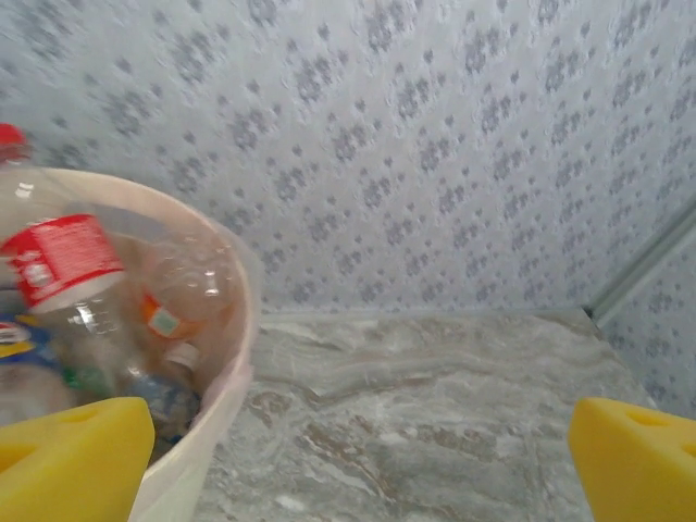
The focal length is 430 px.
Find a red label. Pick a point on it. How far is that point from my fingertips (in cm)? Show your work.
Where the fingertips would meet: pixel (359, 422), depth ≈ 9.3 cm
Red label: pixel (57, 255), depth ≈ 27.0 cm
Forward = object depth - fingertip depth = 27.0 - 9.3 = 17.7 cm
Right of the fingertips ≈ -19.0 cm
Down from the fingertips ≈ -3.9 cm
Distance = √(forward² + right² + down²) = √(17.7² + (-19.0)² + (-3.9)²) = 26.3 cm
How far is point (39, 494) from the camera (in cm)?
6.3
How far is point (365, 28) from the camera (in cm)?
41.4
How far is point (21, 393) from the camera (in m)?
0.231
